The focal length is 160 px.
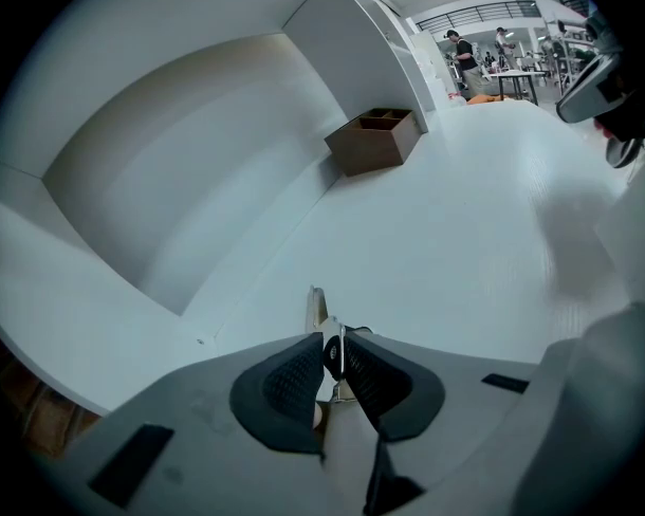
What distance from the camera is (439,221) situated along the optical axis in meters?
0.148

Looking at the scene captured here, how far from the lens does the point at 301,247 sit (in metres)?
0.278

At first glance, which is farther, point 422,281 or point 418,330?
point 422,281

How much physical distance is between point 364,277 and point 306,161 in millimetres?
460

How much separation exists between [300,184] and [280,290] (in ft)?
0.832

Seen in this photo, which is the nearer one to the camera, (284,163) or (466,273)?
(466,273)

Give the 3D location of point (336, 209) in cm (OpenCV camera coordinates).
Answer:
(2.7, -9.2, 29.6)

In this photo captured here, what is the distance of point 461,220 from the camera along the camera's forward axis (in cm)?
13.0

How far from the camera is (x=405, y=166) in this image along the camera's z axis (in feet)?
0.853

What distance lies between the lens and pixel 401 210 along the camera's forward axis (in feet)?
0.638

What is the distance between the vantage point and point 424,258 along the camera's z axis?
136mm

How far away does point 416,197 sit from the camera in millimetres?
193

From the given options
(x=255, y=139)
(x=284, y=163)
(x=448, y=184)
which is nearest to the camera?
(x=448, y=184)

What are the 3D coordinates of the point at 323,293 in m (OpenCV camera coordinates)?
(0.000, 0.040, 0.179)

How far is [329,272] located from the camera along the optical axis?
20.1 cm

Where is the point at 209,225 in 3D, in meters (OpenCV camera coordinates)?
(-0.263, -0.074, 0.328)

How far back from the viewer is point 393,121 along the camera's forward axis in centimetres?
26.9

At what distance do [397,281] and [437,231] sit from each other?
0.071 m

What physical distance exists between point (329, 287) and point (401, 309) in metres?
0.086

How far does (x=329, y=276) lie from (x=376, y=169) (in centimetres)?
27.3

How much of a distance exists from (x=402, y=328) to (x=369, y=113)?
50.9 cm

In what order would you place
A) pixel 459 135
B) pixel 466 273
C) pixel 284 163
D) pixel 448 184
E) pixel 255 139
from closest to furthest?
pixel 466 273 → pixel 448 184 → pixel 459 135 → pixel 255 139 → pixel 284 163
